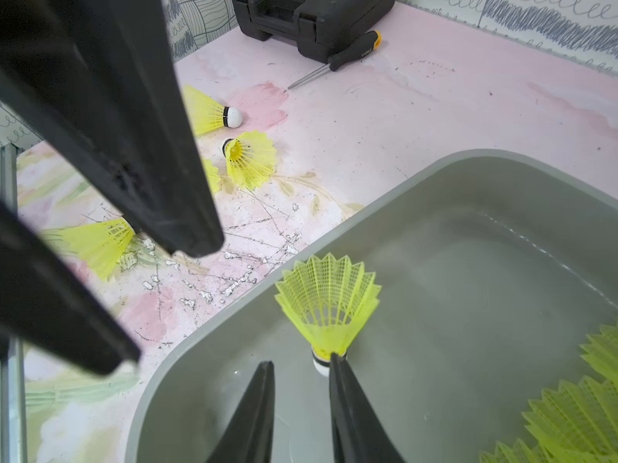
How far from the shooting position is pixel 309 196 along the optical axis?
0.985 ft

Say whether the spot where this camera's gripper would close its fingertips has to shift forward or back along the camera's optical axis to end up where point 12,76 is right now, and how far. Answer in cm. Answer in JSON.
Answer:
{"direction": "back", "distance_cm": 4.3}

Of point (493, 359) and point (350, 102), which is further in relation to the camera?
point (350, 102)

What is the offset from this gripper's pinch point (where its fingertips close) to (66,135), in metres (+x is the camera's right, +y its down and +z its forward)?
(-0.053, -0.070, -0.039)

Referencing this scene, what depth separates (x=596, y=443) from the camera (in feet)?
0.552

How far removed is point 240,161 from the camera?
0.323 meters

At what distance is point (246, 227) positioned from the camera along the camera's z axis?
293 millimetres

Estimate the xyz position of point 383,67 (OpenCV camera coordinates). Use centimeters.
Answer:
(11.1, -23.0, 38.9)

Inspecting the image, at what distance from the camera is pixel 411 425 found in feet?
0.626

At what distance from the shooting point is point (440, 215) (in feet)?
0.839

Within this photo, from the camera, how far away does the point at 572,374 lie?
0.191 meters

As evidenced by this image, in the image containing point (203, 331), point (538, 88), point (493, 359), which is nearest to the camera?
point (203, 331)

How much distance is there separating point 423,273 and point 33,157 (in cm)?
62.6

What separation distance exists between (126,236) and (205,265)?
10.5 cm

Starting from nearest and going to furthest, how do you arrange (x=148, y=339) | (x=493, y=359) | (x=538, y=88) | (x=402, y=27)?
(x=493, y=359)
(x=148, y=339)
(x=538, y=88)
(x=402, y=27)

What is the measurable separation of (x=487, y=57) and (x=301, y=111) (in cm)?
26.6

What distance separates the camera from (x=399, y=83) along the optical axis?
1.204 feet

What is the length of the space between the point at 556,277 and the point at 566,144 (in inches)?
6.01

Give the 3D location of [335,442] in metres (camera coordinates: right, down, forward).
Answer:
(0.008, 0.062, 0.083)

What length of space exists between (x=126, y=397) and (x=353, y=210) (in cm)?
27.1

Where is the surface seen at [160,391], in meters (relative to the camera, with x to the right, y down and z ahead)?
(-0.099, 0.099, 0.171)

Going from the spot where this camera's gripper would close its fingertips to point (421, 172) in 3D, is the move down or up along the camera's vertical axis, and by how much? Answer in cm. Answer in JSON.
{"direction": "up", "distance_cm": 9.4}

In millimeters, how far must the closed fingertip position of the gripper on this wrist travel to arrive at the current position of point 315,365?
132

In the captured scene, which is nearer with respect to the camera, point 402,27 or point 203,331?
point 203,331

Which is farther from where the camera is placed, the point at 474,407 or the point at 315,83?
the point at 315,83

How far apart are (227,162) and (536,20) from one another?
46.4 centimetres

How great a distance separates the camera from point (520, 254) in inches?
9.20
